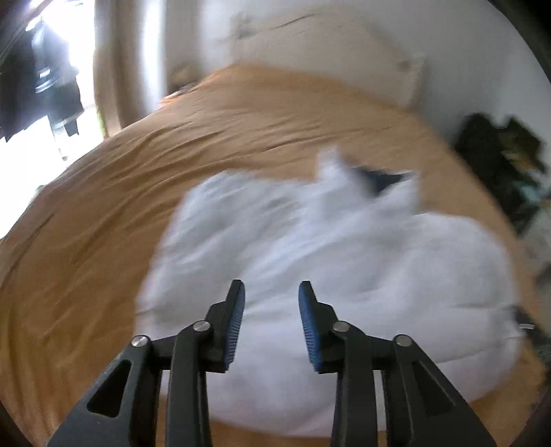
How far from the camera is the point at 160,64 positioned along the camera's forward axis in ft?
3.437

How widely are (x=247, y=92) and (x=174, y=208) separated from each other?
83.0cm

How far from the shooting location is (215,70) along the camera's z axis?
1.256 meters

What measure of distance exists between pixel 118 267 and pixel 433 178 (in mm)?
768

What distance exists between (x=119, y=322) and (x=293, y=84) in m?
1.343

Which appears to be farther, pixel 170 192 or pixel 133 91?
pixel 133 91

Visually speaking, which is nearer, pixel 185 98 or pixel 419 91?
pixel 185 98

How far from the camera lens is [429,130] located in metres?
0.904

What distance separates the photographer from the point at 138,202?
30.9 cm

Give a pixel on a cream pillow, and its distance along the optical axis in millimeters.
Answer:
(327,52), 1043 millimeters

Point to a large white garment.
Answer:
(310, 268)

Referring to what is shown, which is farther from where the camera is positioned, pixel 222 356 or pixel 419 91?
pixel 419 91

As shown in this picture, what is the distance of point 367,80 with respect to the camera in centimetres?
111.9

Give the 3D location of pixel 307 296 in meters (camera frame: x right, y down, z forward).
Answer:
(0.016, 0.032, 0.098)

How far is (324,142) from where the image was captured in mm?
530

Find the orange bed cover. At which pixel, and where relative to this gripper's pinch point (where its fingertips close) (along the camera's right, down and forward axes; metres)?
(138, 193), offset (-0.243, -0.101, 0.193)

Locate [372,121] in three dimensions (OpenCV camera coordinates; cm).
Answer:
(41.8, -45.4, 74.0)

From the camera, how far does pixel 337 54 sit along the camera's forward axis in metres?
1.040

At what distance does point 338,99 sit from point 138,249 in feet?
3.562

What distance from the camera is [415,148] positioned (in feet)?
2.066
